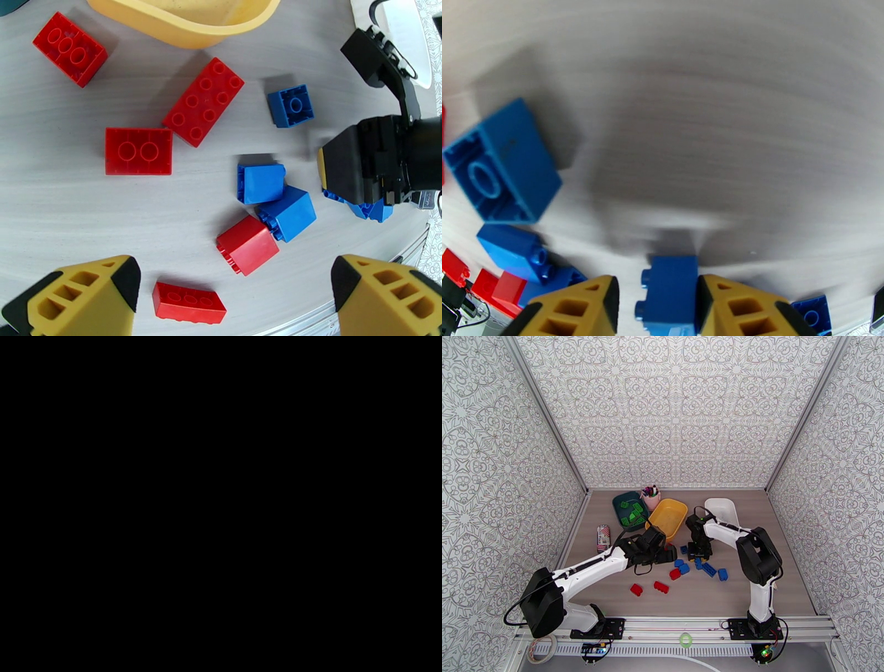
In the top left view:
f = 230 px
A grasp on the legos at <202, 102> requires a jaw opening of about 32mm.
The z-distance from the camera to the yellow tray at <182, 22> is 106mm.
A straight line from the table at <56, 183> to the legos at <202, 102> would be 135mm long.
